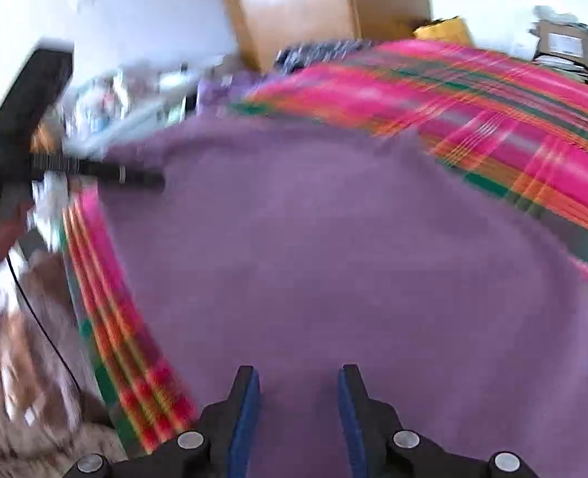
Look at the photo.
Pixel (200,182) sits 0.262 m from the camera.
Pixel (555,466) appears at a camera distance of 0.077 m.
Looking through the camera, pixel (298,197) is about 0.219 m away.
The depth of pixel (434,180) is 0.197 m.
Pixel (349,126) appears at a camera distance of 0.322 m.
